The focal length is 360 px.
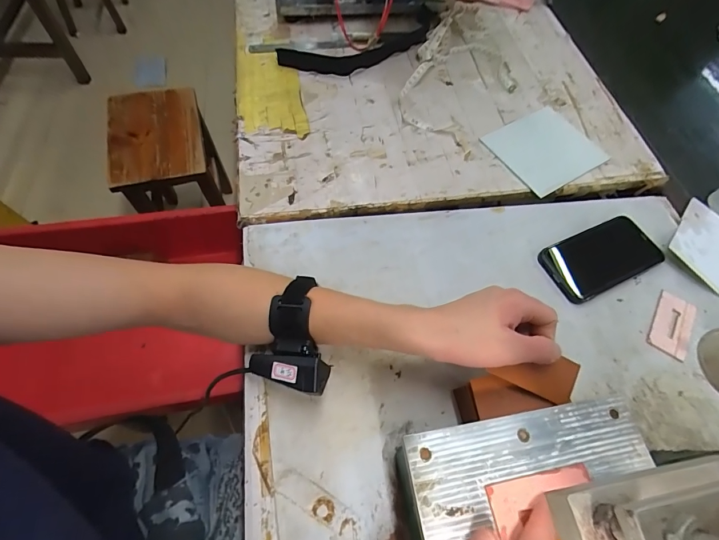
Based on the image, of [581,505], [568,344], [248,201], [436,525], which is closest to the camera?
[581,505]

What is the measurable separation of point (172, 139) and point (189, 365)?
59.1 centimetres

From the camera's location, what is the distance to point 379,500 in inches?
12.45

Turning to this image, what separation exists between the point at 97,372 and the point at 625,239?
88.3 centimetres

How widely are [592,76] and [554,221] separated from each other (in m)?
0.326

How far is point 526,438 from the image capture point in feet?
0.913

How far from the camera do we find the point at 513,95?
1.878 feet

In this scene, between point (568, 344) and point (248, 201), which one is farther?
point (248, 201)

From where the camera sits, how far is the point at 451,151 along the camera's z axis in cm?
51.3

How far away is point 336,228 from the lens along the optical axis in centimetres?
44.3

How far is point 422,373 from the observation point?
1.211 feet

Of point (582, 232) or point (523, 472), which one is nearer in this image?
point (523, 472)

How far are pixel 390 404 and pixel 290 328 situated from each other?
0.413 feet

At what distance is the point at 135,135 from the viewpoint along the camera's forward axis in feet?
3.017

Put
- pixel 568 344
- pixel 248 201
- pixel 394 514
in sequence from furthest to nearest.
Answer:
pixel 248 201
pixel 568 344
pixel 394 514

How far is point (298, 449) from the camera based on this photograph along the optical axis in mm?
326

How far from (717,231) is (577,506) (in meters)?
0.554

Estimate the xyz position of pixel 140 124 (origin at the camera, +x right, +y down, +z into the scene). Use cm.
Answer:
(-57.1, -37.7, 93.9)

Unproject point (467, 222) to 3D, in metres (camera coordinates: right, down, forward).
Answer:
(0.137, -0.061, 0.458)

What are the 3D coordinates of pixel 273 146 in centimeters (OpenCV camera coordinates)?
(-11.9, -17.0, 49.8)

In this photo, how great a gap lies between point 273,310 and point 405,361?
0.483 ft

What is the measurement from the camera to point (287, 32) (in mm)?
620

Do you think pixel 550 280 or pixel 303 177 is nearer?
pixel 550 280
